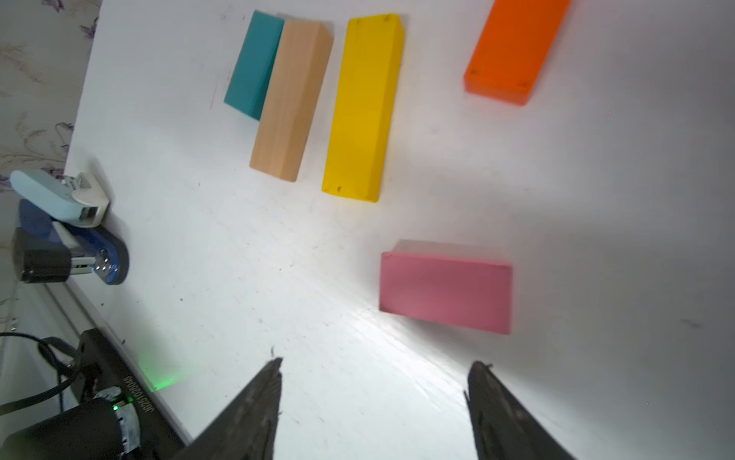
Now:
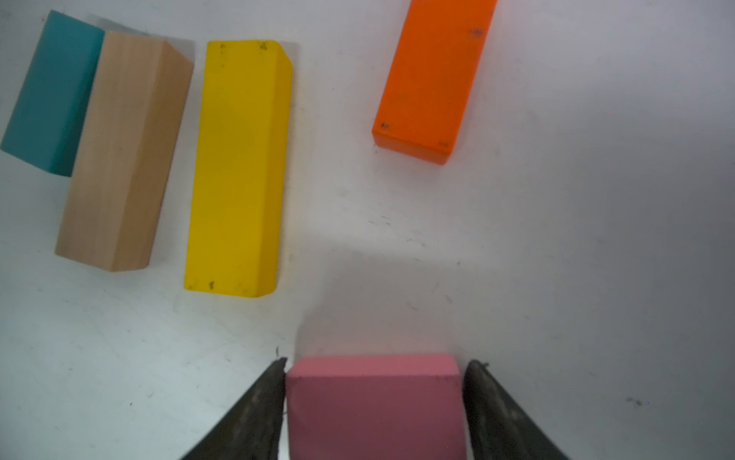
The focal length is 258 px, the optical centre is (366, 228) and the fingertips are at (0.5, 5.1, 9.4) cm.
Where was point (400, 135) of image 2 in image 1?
[487, 79]
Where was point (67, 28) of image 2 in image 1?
[263, 21]
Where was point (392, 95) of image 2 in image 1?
[484, 47]
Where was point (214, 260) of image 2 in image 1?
[342, 172]
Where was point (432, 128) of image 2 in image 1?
[514, 72]
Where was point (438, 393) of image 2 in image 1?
[493, 277]
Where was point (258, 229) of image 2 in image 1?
[371, 154]
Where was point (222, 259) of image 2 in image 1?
[346, 174]
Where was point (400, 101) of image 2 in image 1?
[489, 52]
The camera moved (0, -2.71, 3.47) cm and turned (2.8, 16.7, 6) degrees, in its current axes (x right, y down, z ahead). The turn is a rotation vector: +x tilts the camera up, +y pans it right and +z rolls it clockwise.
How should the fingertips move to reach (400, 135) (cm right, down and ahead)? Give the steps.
Same point in image 1: (487, 79)
Lens distortion: small, but non-square pixels can throw off triangulation
Depth ~ 8.5 cm
Right of the camera ~ 1.1 cm
Down from the camera ~ -2.9 cm
From the fingertips = (right, down, depth) - fingertips = (1.1, -2.9, 8.5) - (0.5, 5.1, 9.4) = (0.6, -8.0, -0.9) cm
Between the fingers? no
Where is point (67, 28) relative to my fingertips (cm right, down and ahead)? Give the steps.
Same point in image 1: (263, 21)
Lens distortion: small
Corrected for the turn = (263, 21) rotated by (-2.8, -16.7, -6) degrees = (142, 21)
Disparity in x = 142 - 67 = 75 px
Pixels from centre = 142 - 366 = -224 px
Depth = (focal length * move right - pixels from centre * move ahead) / disparity = (258 * 0 - (-224) * 3.47) / 75 = (0 - (-777.28)) / 75 = 777.28 / 75 = 10.4 cm
Right of the camera ~ -12.1 cm
Down from the camera ~ -7.5 cm
From the fingertips = (right, down, depth) - fingertips = (-12.1, -7.5, 10.4) - (0.5, 5.1, 9.4) = (-12.6, -12.6, 1.0) cm
Between the fingers? no
